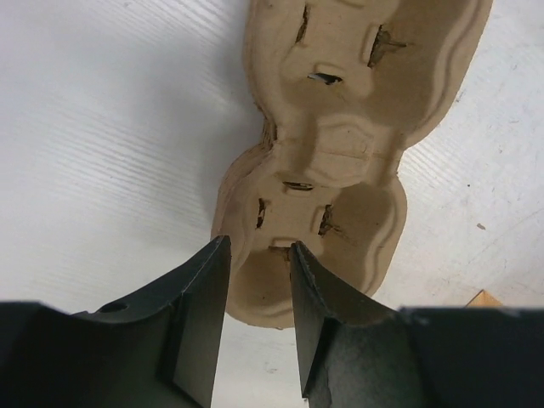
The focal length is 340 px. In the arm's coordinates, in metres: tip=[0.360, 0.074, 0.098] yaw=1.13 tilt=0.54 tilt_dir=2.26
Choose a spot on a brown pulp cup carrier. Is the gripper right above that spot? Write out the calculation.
Brown pulp cup carrier: pixel (354, 78)
Spot straight below the gripper: (251, 227)
Offset right in the image ≈ 0.063 m
Offset up in the image ≈ 0.068 m
Image right, in the arm's axes = (cos(yaw), sin(yaw)) = (cos(1.13), sin(1.13)) = (0.427, 0.904)
Image up, in the arm's axes = (-sin(yaw), cos(yaw)) = (-0.904, 0.427)
Move = offset right × image right + offset up × image up = 0.063 × (0.427, 0.904) + 0.068 × (-0.904, 0.427) = (-0.035, 0.086) m
New position = tip + move = (0.360, 0.074) + (-0.035, 0.086) = (0.325, 0.160) m
Length of the move = √((-0.035)² + 0.086²) = 0.093 m
Lined up (within 0.02 m)? 0.093 ≥ 0.02, so no
